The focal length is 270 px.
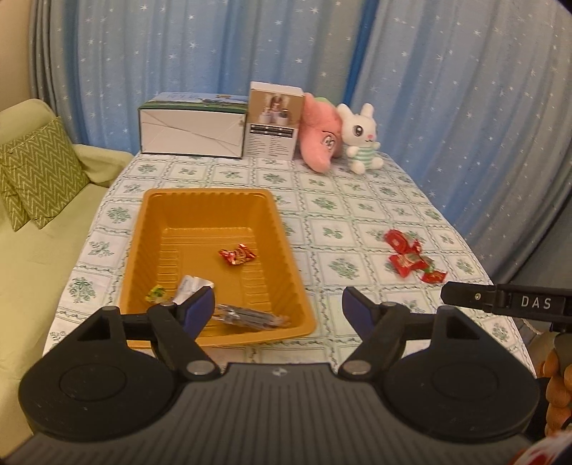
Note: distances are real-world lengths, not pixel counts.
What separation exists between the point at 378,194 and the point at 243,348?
508mm

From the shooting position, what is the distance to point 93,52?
31.02 inches

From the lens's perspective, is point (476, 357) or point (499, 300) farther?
point (499, 300)

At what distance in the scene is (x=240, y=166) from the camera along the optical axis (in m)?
0.64

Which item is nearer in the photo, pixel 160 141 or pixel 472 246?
pixel 160 141

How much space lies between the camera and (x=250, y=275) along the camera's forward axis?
0.39 metres

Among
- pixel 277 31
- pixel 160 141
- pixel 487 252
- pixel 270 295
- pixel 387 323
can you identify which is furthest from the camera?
pixel 487 252

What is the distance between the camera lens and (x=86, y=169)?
1.00 m

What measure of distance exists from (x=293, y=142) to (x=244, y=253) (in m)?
0.39

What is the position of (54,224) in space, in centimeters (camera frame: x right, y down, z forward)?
(-91.2, -0.6, 79.7)

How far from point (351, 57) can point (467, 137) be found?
1.794 feet

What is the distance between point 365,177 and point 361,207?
16.9cm

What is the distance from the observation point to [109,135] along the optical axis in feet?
3.48

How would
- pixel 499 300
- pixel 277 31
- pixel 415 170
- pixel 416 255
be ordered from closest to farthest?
pixel 499 300, pixel 416 255, pixel 277 31, pixel 415 170

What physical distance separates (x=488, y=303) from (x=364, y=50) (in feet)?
2.75

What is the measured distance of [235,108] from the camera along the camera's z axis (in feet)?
2.00

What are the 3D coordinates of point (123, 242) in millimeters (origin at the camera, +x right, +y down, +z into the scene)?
(-260, 27, 394)

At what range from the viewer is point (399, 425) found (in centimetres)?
3.9

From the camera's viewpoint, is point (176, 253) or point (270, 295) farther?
point (176, 253)

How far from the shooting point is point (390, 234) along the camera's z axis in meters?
0.50

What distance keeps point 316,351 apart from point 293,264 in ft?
0.39

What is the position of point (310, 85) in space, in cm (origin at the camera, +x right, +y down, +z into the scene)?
(10.3, -46.8, 80.0)

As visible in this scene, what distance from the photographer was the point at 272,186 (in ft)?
1.94
